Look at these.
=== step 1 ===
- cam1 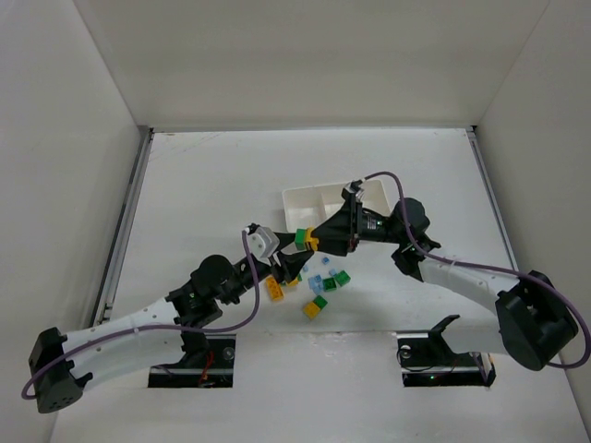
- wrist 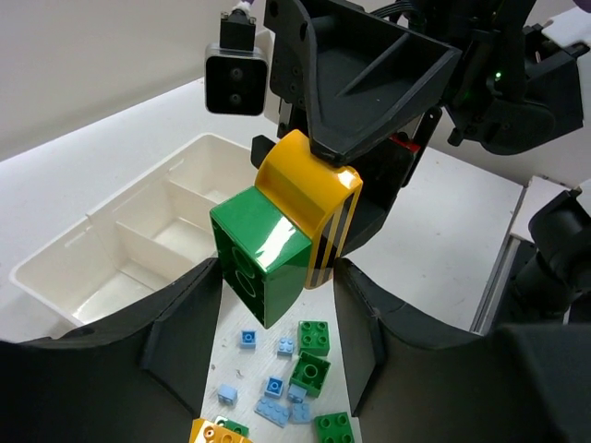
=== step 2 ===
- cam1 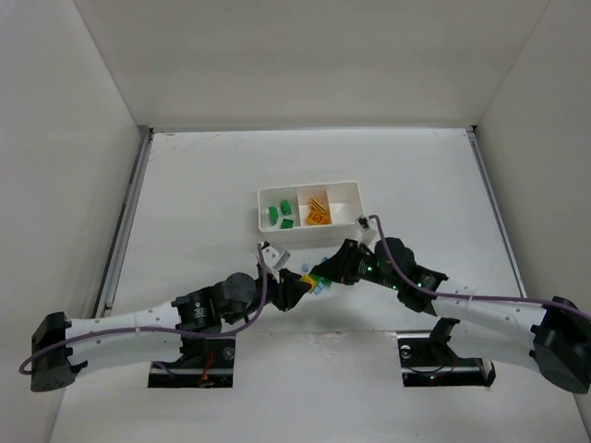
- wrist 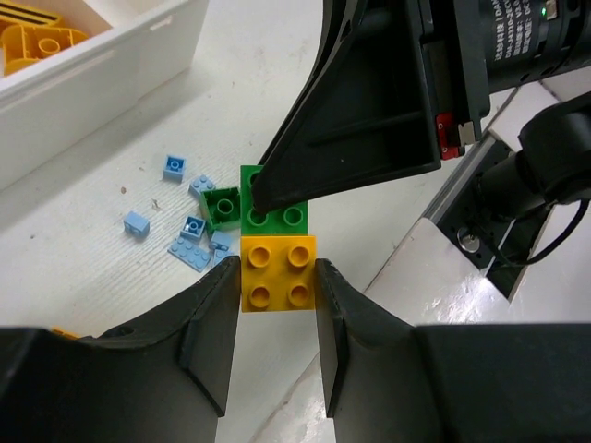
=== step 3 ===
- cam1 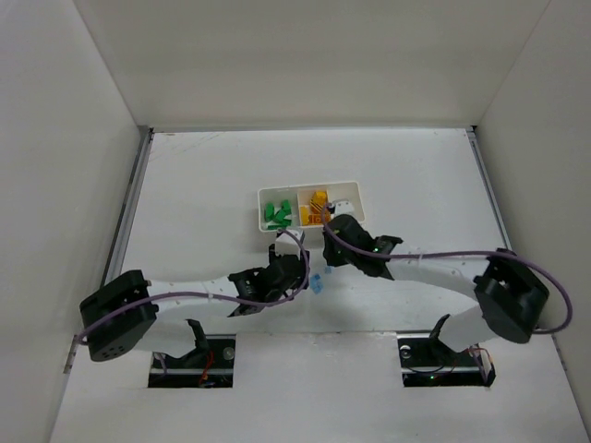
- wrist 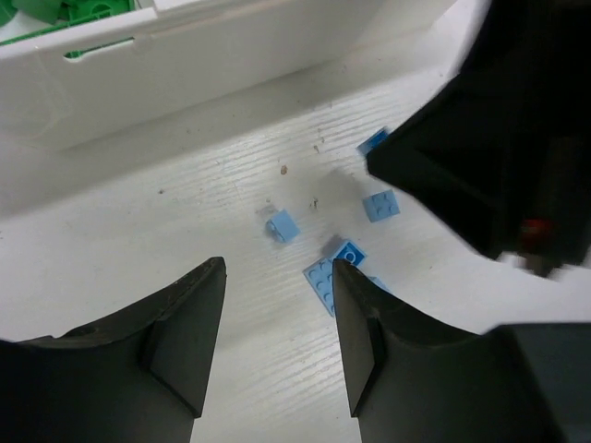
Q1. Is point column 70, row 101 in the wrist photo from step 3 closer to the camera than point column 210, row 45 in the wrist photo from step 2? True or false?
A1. true

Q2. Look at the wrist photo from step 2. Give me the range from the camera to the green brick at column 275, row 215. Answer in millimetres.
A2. 169 millimetres

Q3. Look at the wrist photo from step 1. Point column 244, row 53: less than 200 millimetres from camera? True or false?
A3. false

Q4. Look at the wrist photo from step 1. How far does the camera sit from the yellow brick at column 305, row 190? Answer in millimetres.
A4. 114 millimetres

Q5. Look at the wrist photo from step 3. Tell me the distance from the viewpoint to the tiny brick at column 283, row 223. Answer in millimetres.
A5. 195 millimetres

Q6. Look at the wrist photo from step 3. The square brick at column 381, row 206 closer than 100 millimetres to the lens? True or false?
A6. false

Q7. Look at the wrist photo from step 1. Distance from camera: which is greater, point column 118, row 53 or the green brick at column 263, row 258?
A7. point column 118, row 53

